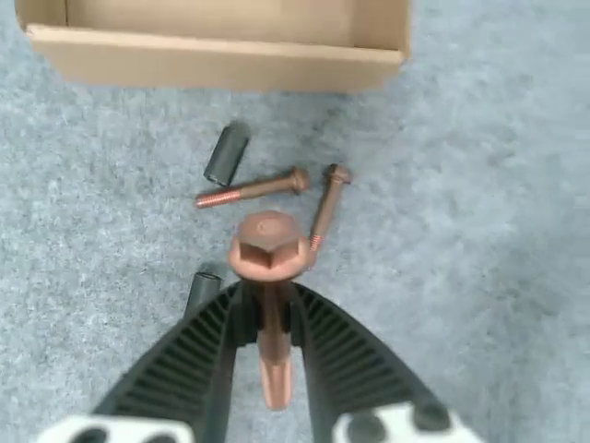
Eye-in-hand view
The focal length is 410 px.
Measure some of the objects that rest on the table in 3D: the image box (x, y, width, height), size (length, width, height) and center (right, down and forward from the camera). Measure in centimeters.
- black cylinder: [204, 122, 46, 64], [4.4, 1.7, 1.6], [-4.2, -4.4, 26.5] cm

